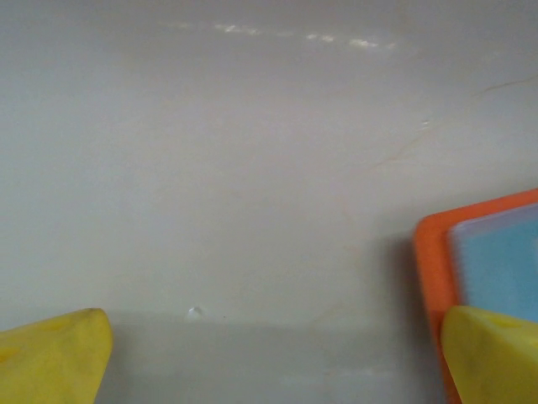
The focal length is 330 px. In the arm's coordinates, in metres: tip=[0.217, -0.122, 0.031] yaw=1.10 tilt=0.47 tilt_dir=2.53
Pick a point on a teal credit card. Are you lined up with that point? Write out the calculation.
Teal credit card: at (493, 246)
Spot straight below the gripper: (271, 305)
Gap right in the image ≈ 0.069 m
Gap up in the image ≈ 0.021 m
Image right, in the arm's axes = (cos(yaw), sin(yaw)) = (cos(1.10), sin(1.10)) = (0.454, 0.891)
Image up, in the arm's axes = (-sin(yaw), cos(yaw)) = (-0.891, 0.454)
Move = gap right × image right + gap up × image up = 0.069 × (0.454, 0.891) + 0.021 × (-0.891, 0.454) = (0.013, 0.071) m
Target = tip + move = (0.217, -0.122) + (0.013, 0.071) = (0.230, -0.051) m
Length of the move = √(0.013² + 0.071²) = 0.072 m
Lined up (within 0.02 m)? 0.072 ≥ 0.02, so no
